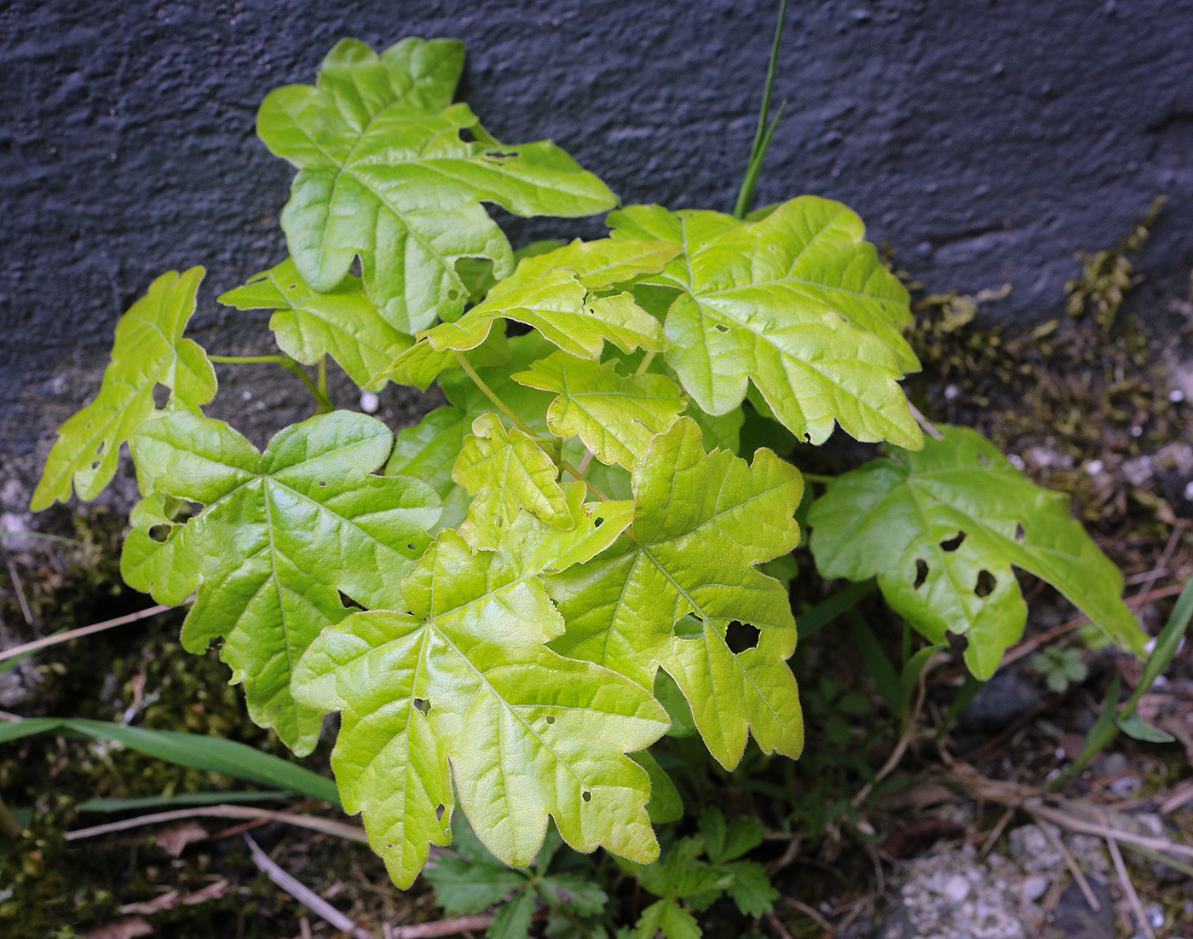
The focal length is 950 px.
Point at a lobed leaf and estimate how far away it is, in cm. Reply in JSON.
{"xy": [481, 718], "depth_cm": 18.7}
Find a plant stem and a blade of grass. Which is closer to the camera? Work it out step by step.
Plant stem: at (284, 364), depth ≈ 23.6 cm
Blade of grass: at (178, 799), depth ≈ 29.5 cm
Comparison: 23.6 < 29.5
Closer: plant stem
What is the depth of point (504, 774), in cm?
18.4
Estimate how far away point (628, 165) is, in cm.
30.3
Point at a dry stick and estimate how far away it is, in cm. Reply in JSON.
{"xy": [227, 813], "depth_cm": 30.2}
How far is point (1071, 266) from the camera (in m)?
0.33
